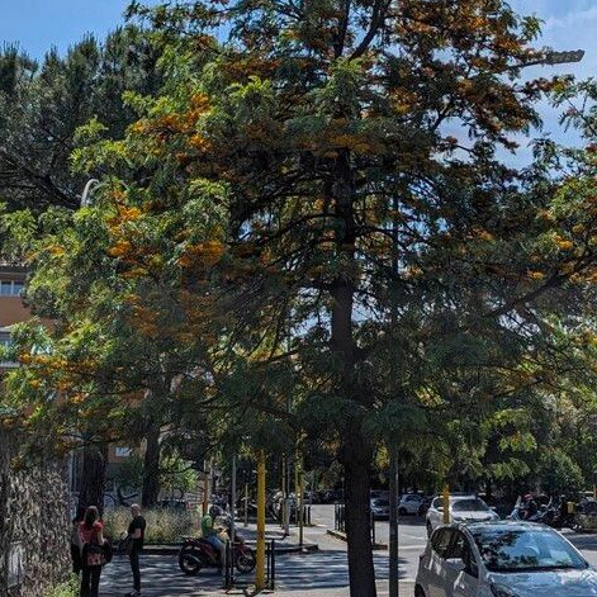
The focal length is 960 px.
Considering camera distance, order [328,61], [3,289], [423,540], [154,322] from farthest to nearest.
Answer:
[3,289]
[423,540]
[328,61]
[154,322]

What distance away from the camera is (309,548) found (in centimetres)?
2954

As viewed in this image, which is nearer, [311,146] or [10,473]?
[311,146]

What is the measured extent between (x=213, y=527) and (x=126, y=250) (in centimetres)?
1397

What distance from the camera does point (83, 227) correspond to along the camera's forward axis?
10.7 m

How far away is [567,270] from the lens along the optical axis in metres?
10.5

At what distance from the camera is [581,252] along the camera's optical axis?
10532 millimetres

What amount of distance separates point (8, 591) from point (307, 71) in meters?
7.47

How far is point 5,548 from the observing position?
40.3 feet

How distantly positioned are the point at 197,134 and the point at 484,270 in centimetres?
350

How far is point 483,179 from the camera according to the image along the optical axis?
11.8m

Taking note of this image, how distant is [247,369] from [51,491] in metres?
6.90

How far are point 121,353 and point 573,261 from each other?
5.00 metres

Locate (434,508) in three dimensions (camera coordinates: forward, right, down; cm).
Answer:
(3448, 487, 755)

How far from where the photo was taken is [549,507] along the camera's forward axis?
4063cm

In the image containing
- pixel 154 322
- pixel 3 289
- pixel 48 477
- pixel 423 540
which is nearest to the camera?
pixel 154 322

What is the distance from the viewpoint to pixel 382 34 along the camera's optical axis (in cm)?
1253

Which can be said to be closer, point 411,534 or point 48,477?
point 48,477

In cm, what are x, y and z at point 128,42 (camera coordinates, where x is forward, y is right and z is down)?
(2181, -382, -577)

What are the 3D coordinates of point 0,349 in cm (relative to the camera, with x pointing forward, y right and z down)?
(1181, -361, 61)

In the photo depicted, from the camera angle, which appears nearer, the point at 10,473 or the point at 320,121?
the point at 320,121

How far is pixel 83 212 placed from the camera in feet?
35.1

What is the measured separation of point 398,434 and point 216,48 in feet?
18.4
